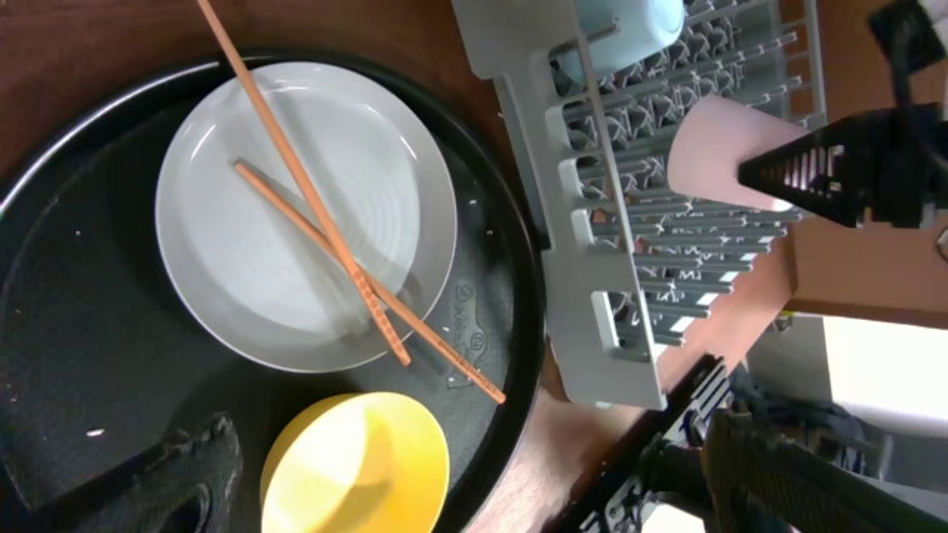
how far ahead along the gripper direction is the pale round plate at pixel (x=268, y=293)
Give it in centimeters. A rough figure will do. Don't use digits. eighteen centimetres
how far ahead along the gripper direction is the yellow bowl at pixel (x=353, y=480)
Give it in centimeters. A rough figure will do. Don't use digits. sixteen centimetres
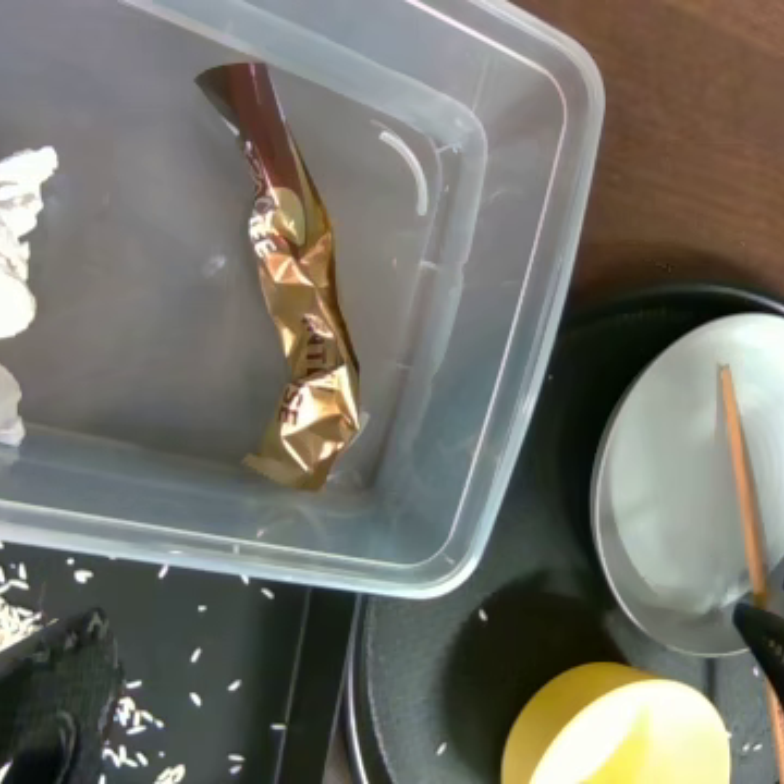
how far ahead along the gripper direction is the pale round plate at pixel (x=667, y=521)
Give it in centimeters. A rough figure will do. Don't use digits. twenty-four centimetres
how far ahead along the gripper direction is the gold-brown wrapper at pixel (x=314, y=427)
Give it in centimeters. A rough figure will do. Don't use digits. seventeen centimetres
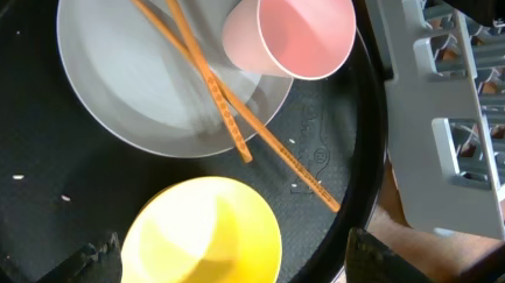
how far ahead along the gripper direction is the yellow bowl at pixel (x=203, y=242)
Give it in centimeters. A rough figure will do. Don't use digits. sixteen centimetres
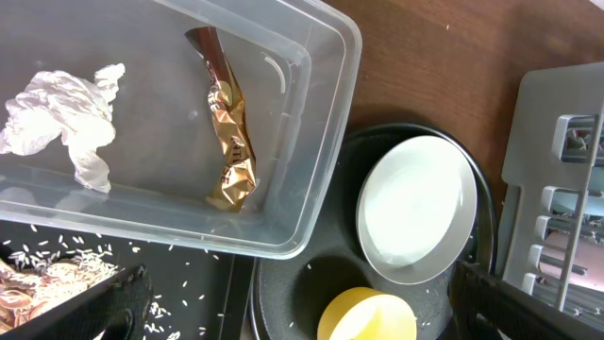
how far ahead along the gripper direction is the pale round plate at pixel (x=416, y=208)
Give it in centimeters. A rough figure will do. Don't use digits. twenty-seven centimetres
